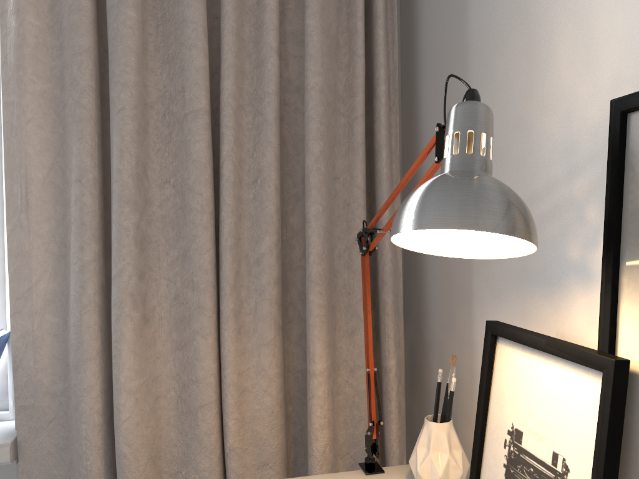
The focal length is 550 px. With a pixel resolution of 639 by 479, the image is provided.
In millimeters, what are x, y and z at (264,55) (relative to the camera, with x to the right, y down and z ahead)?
(-119, -398, 1206)

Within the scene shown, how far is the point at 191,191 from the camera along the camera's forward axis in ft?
3.78

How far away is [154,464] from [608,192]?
976 mm

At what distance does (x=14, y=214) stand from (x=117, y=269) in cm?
25

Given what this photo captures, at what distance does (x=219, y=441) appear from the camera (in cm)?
116

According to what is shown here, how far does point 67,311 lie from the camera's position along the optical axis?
113cm

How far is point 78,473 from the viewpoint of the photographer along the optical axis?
1.11 metres

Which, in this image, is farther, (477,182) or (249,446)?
(249,446)

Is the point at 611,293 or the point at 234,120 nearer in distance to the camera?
the point at 611,293

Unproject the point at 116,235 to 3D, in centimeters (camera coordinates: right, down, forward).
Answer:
(-40, 0, 109)

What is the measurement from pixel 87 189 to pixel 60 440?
53 centimetres

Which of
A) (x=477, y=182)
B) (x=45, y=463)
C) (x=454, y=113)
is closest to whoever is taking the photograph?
(x=477, y=182)

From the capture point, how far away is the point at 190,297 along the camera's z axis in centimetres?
116

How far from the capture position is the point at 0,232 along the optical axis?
1.29 metres

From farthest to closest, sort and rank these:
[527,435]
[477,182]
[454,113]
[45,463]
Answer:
[45,463] > [527,435] > [454,113] > [477,182]

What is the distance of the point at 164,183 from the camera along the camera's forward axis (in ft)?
3.85

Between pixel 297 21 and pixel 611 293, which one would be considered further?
pixel 297 21

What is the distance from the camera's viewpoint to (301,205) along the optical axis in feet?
4.18

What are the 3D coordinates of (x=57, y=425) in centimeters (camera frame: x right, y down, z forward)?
(-54, 39, 115)

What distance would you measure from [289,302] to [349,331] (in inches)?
6.0

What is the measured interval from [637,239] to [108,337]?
0.99 meters

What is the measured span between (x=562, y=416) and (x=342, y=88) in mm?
855

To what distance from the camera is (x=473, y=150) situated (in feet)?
2.08
